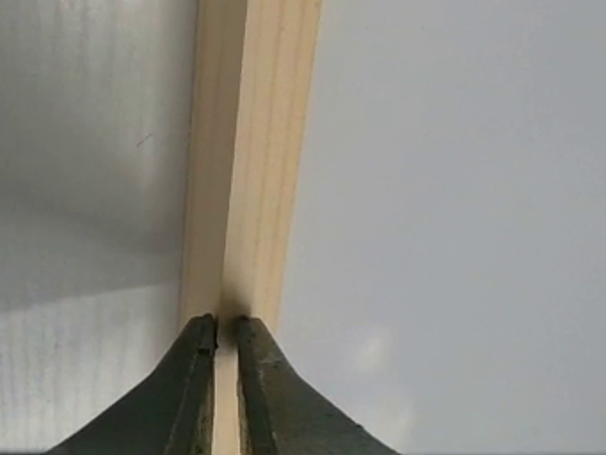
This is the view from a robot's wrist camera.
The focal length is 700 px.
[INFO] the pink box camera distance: not visible
[INFO] strip pixel: (274, 27)
